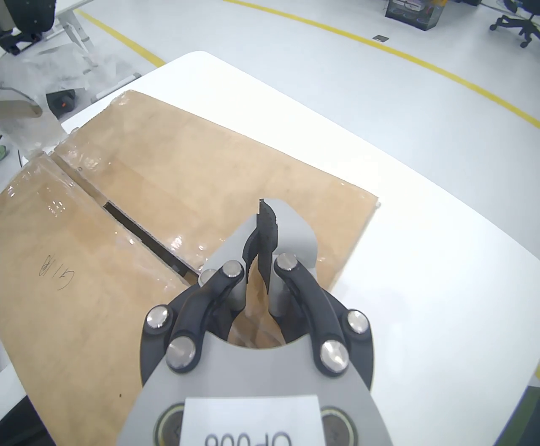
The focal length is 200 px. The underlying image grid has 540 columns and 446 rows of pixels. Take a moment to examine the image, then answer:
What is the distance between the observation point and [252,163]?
0.559 ft

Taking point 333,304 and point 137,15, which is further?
point 137,15

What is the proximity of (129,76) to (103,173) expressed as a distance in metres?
2.21

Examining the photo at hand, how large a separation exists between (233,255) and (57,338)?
139 mm

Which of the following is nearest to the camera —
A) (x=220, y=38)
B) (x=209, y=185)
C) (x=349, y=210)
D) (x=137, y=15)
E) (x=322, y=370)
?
(x=322, y=370)

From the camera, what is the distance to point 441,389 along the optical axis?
0.670 feet

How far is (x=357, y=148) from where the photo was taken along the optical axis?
369 millimetres

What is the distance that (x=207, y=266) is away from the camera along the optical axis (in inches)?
3.55

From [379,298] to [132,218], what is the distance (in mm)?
295

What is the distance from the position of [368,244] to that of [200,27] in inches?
114.57

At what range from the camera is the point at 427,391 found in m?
0.21

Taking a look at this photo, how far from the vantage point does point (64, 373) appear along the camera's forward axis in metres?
0.12

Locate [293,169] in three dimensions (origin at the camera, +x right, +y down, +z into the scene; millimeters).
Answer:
(28, -38, 162)

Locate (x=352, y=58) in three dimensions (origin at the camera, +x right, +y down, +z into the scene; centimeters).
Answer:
(80.4, -135.1, 160.9)

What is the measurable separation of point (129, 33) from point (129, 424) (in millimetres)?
3429

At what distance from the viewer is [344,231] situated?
13.4 cm

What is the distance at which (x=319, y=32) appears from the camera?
6.056 ft

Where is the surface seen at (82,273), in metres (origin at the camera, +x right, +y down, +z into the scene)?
(-0.129, 0.041, 0.144)

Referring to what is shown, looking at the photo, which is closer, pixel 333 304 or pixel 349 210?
pixel 333 304

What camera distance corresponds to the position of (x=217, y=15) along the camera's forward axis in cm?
222.2

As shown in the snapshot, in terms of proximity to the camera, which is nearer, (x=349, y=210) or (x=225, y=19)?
(x=349, y=210)

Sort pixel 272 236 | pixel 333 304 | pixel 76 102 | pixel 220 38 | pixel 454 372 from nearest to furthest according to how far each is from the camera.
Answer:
pixel 333 304 < pixel 272 236 < pixel 454 372 < pixel 76 102 < pixel 220 38

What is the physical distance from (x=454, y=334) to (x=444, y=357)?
3.1 cm
